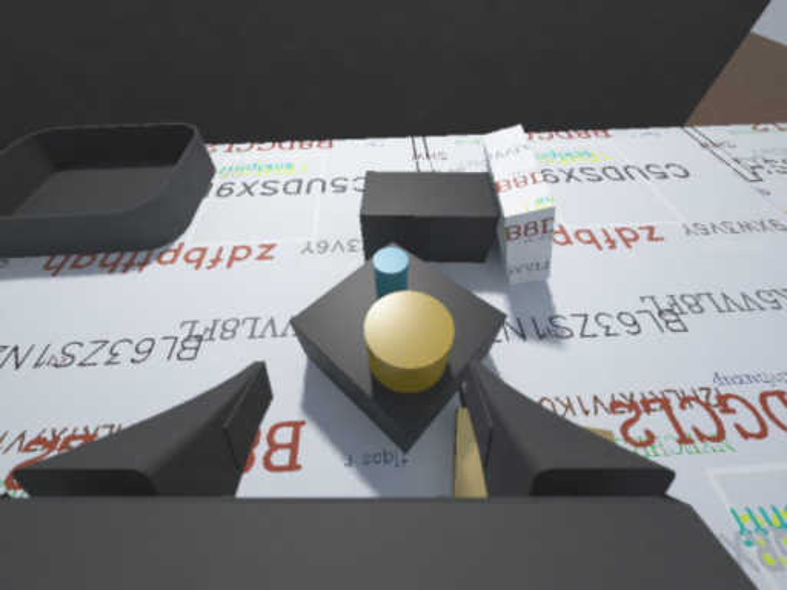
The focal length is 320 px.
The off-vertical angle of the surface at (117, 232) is 0°.
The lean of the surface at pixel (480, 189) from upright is 90°.
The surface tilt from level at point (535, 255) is 90°.
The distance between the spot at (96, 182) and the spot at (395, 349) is 0.414 m.
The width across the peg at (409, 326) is 0.041 m.
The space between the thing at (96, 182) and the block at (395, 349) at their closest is 0.185 m.
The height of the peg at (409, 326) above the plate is 0.029 m.
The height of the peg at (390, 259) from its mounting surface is 0.027 m.
